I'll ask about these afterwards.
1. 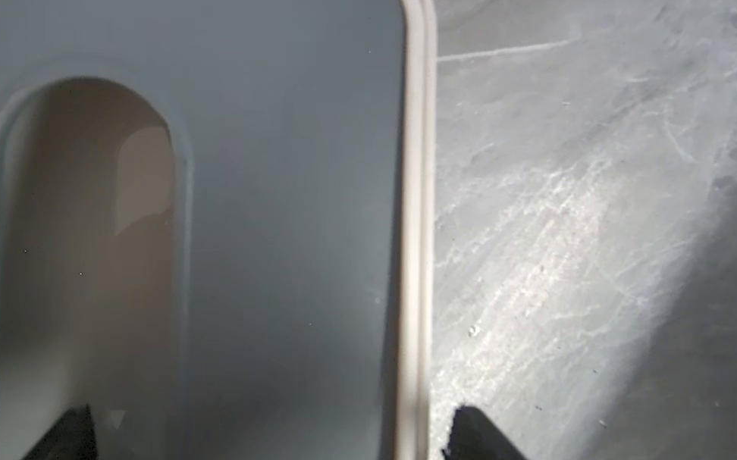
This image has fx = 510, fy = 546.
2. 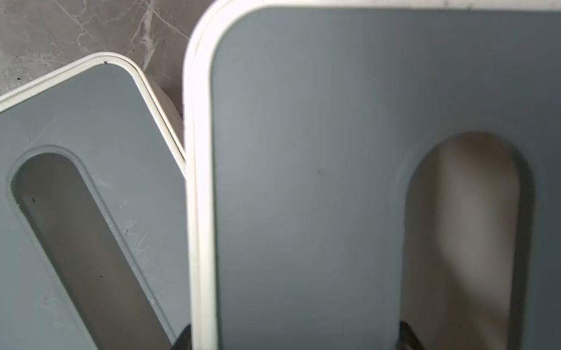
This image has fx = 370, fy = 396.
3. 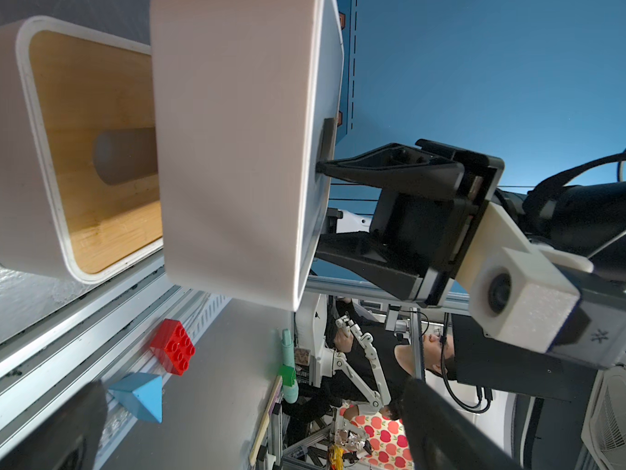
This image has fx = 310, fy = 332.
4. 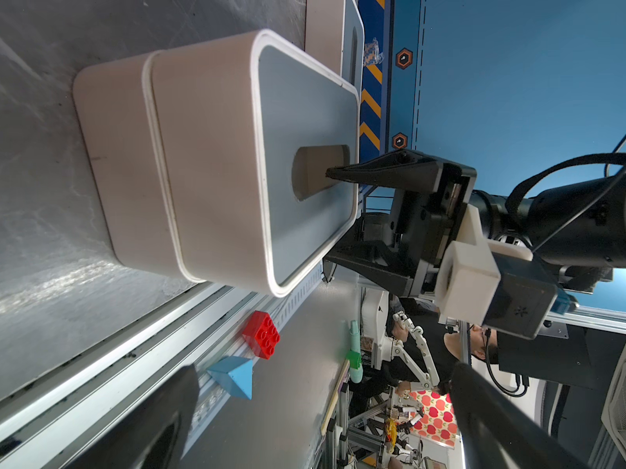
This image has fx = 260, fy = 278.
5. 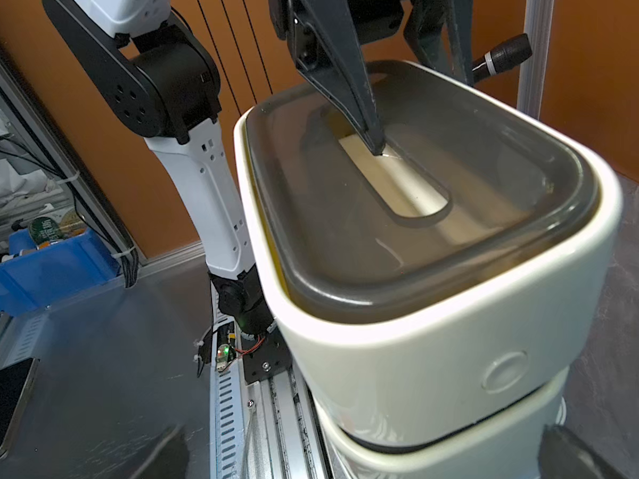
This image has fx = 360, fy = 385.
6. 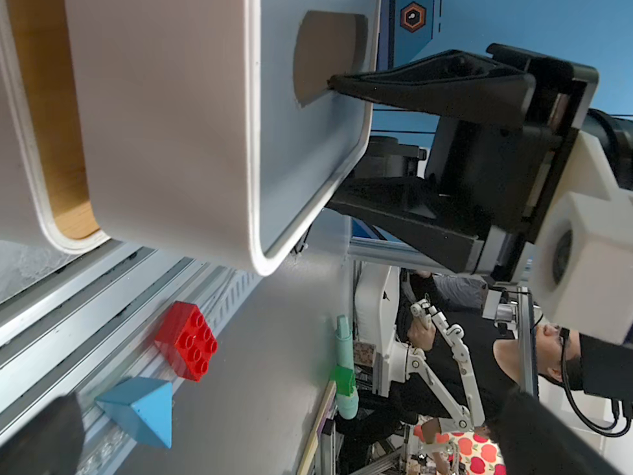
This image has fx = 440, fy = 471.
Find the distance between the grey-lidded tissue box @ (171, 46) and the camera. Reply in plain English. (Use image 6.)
The grey-lidded tissue box @ (171, 46) appears at a camera distance of 0.107 m.
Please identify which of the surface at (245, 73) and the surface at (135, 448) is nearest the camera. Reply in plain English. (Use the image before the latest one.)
Checking the surface at (245, 73) against the surface at (135, 448), the one with less depth is the surface at (135, 448).
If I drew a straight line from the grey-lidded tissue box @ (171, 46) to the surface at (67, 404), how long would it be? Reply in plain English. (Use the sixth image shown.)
distance from the grey-lidded tissue box @ (171, 46) to the surface at (67, 404) is roughly 0.080 m
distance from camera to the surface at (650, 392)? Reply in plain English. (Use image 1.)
Seen from the camera, the surface at (650, 392) lies at a depth of 0.193 m.
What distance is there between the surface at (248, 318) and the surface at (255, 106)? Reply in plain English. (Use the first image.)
The surface at (255, 106) lies at a distance from the surface at (248, 318) of about 0.035 m.
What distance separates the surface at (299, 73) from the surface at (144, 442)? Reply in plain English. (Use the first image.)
Between the surface at (299, 73) and the surface at (144, 442), the distance is 0.067 m.
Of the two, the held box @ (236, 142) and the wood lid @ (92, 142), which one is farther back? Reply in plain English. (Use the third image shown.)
As for the held box @ (236, 142) and the wood lid @ (92, 142), the farther away is the wood lid.
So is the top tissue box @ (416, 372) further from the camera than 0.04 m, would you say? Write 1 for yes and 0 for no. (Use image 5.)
1
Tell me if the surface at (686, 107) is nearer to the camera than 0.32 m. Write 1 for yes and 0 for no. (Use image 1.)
1
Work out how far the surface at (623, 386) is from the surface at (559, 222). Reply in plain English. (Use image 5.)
Measured in 3D, the distance from the surface at (623, 386) to the surface at (559, 222) is 0.463 m.
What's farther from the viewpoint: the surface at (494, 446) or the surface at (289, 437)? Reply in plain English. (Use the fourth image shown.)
Of the two, the surface at (494, 446) and the surface at (289, 437), the farther is the surface at (289, 437).
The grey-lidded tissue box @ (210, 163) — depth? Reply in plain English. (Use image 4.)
The depth of the grey-lidded tissue box @ (210, 163) is 0.128 m.
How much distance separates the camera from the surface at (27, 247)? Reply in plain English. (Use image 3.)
The estimated depth of the surface at (27, 247) from the camera is 0.136 m.
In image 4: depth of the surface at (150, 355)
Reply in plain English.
The surface at (150, 355) has a depth from the camera of 0.218 m.
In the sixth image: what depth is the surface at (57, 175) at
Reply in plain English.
The surface at (57, 175) sits 0.149 m from the camera.
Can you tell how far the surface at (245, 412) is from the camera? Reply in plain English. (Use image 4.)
The range from the camera to the surface at (245, 412) is 0.341 m.
